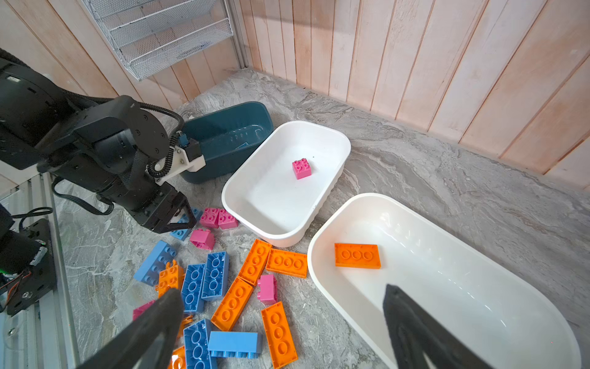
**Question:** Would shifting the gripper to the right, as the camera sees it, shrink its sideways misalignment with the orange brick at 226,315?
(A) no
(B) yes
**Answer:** A

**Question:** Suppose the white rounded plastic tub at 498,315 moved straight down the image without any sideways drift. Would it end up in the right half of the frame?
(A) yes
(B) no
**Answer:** A

